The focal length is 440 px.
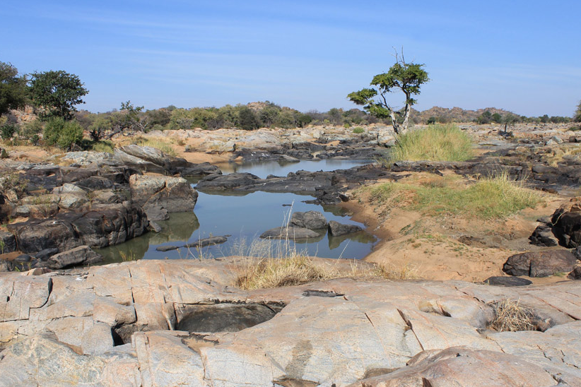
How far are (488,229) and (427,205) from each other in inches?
77.6

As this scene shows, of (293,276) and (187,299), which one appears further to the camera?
(293,276)

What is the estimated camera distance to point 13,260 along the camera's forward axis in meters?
8.54

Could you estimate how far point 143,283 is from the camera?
4763 millimetres

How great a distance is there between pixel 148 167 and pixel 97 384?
60.8ft

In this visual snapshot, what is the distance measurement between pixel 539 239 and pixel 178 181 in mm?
10516

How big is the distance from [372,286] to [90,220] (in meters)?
7.60

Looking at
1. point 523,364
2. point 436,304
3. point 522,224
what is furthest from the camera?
point 522,224

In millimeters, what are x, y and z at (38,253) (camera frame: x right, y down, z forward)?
(-5097, 1224, 8912)

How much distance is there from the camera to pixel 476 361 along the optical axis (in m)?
2.64

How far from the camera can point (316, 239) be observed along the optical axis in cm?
1092

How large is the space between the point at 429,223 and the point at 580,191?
188 inches

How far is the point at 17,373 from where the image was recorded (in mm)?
3153

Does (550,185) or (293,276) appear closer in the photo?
(293,276)

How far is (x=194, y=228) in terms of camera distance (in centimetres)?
1229

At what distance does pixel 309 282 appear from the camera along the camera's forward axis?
5.60 m

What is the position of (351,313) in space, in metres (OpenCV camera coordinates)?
(0.54, 1.06, 3.85)

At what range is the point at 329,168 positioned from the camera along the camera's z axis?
24632 mm

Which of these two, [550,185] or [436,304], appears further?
[550,185]

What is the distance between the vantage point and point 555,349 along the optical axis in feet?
10.6

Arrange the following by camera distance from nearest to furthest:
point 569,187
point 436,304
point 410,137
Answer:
point 436,304, point 569,187, point 410,137

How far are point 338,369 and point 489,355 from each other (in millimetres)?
1064

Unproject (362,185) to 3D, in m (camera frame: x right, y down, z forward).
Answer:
(2.66, -0.30, 15.98)
